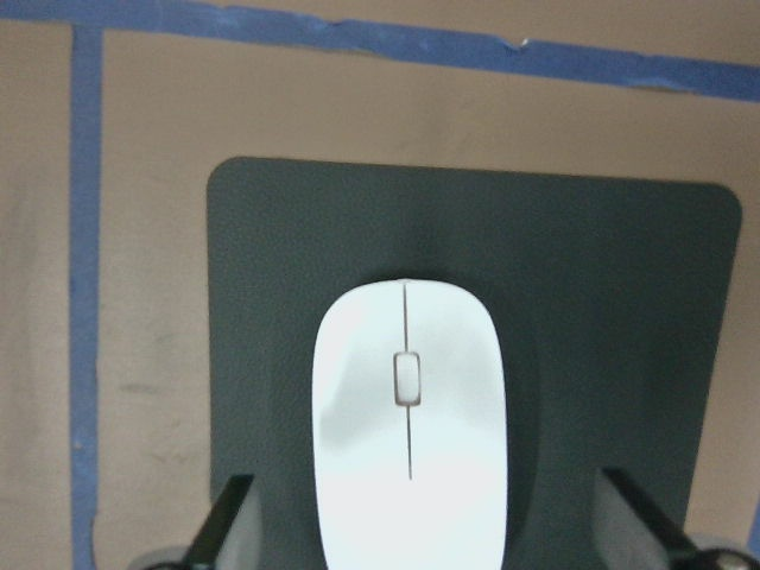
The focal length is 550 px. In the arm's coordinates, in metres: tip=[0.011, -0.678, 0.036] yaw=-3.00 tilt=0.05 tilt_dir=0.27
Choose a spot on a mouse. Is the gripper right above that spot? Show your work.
Mouse: pixel (410, 417)
Where the gripper would land: (422, 477)
Gap right in the picture ~ -0.003 m
Gap up in the picture ~ 0.019 m
Picture right, in the arm's axes = (cos(yaw), sin(yaw)) = (cos(-3.00), sin(-3.00)) = (-0.990, -0.141)
Picture up, in the arm's axes = (-sin(yaw), cos(yaw)) = (0.141, -0.990)
Move = gap right * picture right + gap up * picture up = -0.003 * (-0.990, -0.141) + 0.019 * (0.141, -0.990) = (0.006, -0.018) m
Goal = tip + move = (0.011, -0.678) + (0.006, -0.018) = (0.017, -0.696) m
Distance to move = sqrt(0.006**2 + (-0.018)**2) = 0.019 m
Lined up (within 0.02 m)? 0.019 < 0.02, so yes
